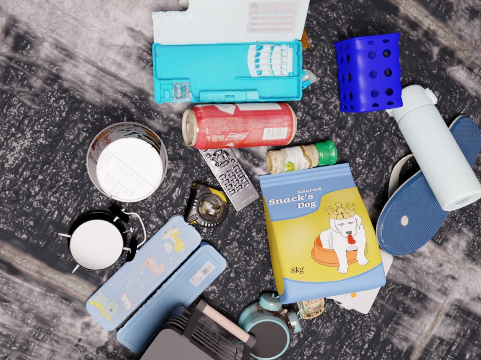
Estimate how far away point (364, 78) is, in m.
0.763
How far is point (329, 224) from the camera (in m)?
0.747
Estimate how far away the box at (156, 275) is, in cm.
79.3
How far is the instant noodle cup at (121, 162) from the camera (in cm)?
72.1
